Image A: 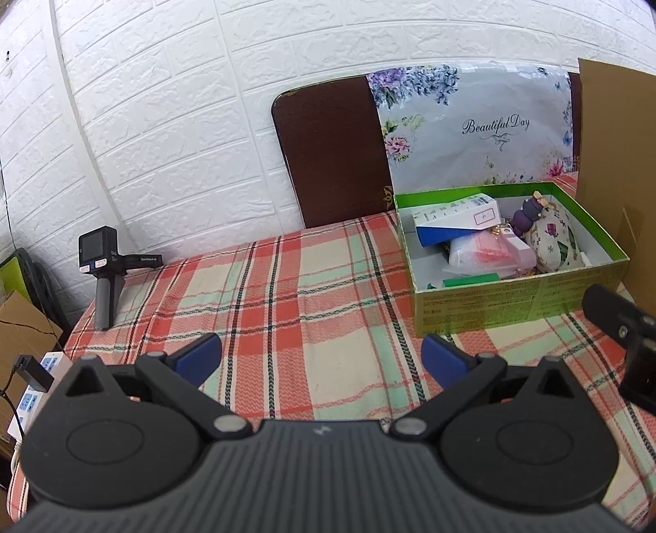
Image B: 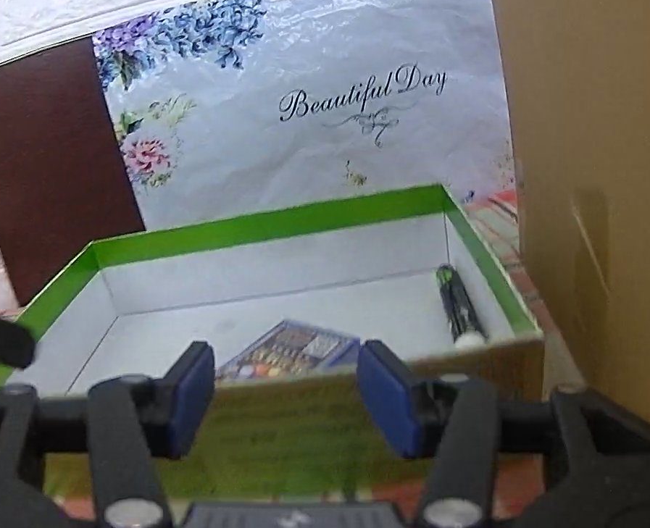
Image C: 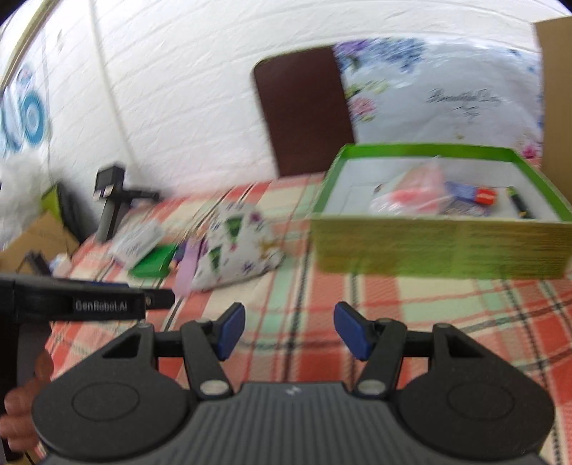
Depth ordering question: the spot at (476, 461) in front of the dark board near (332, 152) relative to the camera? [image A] yes
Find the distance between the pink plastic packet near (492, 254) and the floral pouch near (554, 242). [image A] Best guess: 8.1 centimetres.
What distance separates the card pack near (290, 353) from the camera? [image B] About 29.9 centimetres.
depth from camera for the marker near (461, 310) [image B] 30.1 centimetres or so.
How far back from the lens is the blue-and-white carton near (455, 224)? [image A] I'd say 35.6 centimetres.
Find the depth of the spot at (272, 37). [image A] About 38.8 centimetres from the camera.
